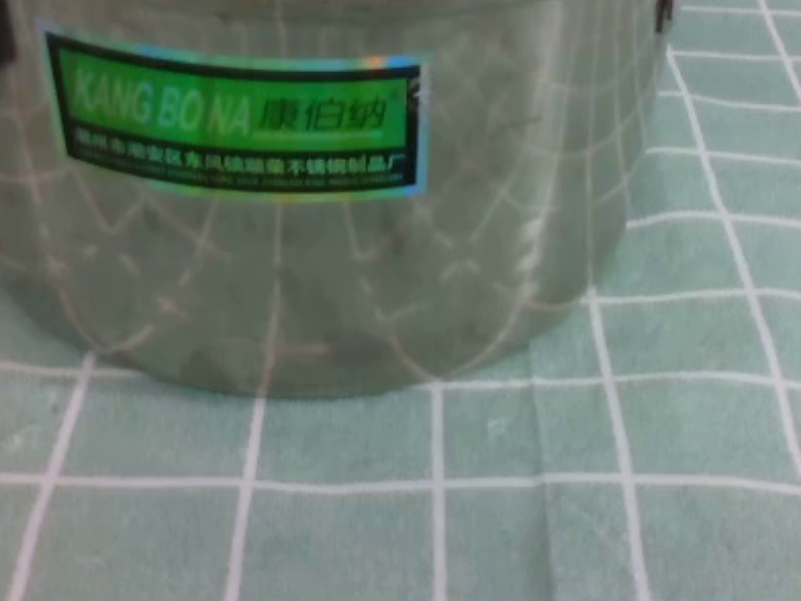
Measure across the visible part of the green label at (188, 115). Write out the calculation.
Physical span ≈ 8.1 cm
Endpoints: (57, 106), (417, 133)
Apparent span = √((417 - 57)² + (133 - 106)²) = 361 px
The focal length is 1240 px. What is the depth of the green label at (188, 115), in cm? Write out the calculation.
Distance from the camera = focal length · physical span / apparent span = 1240 · 8.1 / 361 = 27.8 cm
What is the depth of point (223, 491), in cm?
31.0
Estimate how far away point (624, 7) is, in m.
0.304
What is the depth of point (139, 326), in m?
0.325
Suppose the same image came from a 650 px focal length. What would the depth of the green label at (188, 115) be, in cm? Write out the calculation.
Distance from the camera = focal length · physical span / apparent span = 650 · 8.1 / 361 = 14.6 cm
